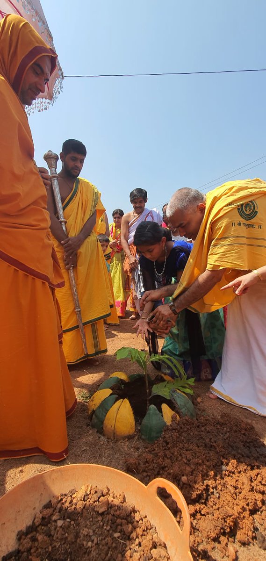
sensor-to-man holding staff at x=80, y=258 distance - 2.53 metres
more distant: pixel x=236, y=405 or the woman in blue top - the woman in blue top
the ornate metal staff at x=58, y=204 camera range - 2.43 metres
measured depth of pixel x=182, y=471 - 1.43 metres
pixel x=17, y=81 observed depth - 1.58 metres
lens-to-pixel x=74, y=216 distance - 2.54 metres
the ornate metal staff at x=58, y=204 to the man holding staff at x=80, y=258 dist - 0.41 metres
